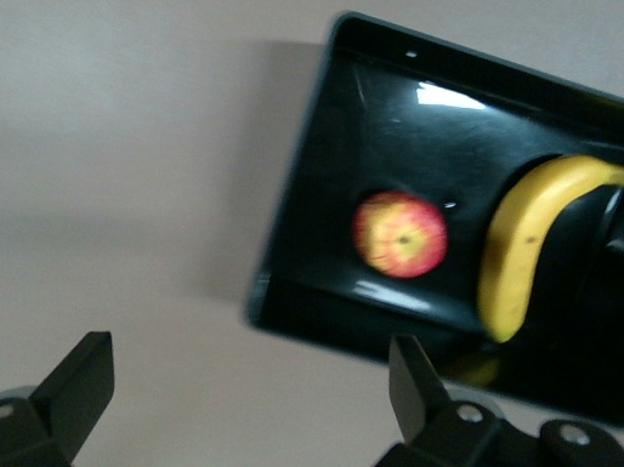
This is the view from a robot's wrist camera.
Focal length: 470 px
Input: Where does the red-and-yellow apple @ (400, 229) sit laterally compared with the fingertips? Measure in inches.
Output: right: 4.1in
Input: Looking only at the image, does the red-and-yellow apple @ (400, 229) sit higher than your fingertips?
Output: yes
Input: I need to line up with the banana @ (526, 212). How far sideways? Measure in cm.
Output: right: 22.1cm
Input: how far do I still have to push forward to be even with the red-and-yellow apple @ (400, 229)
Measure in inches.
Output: 8.4in
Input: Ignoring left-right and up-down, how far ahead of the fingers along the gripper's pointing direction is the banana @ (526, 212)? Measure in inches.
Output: 9.5in
